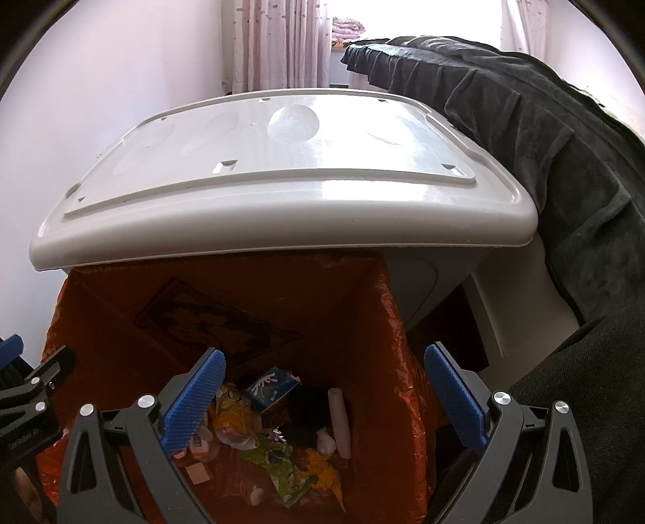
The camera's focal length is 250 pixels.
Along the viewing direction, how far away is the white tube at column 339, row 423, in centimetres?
30.5 centimeters
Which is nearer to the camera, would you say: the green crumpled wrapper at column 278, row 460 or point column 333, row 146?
Point column 333, row 146
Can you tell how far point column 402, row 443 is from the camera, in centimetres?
12.7 centimeters
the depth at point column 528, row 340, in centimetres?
26.9 centimeters
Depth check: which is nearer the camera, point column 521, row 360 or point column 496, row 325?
Point column 521, row 360
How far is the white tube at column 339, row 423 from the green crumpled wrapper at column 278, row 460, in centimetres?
11.5 centimeters
